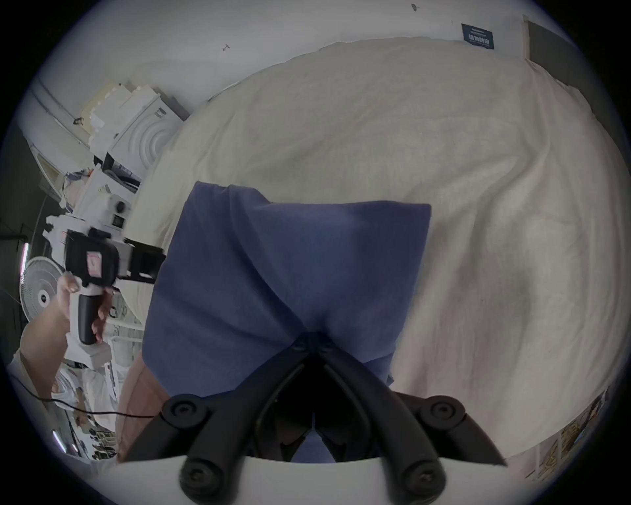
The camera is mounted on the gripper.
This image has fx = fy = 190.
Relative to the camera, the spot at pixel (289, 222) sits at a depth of 12 centimetres.
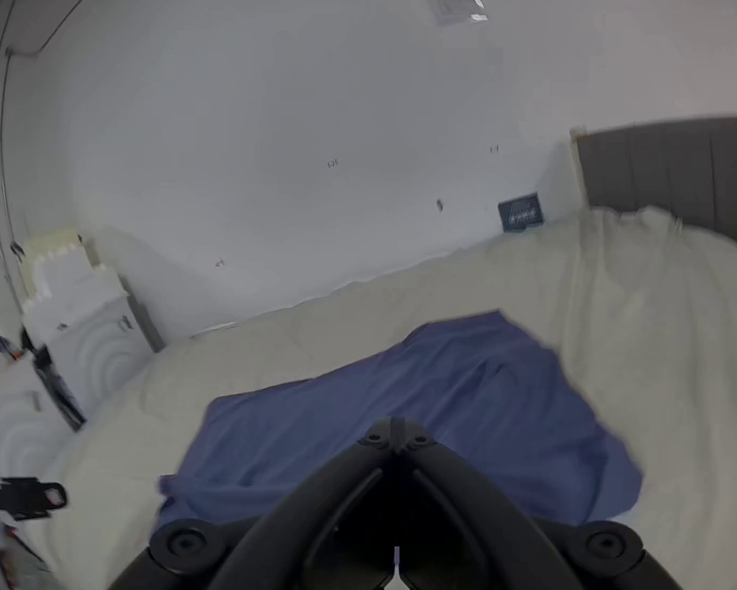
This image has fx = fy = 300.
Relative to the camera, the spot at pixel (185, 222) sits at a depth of 123 centimetres.
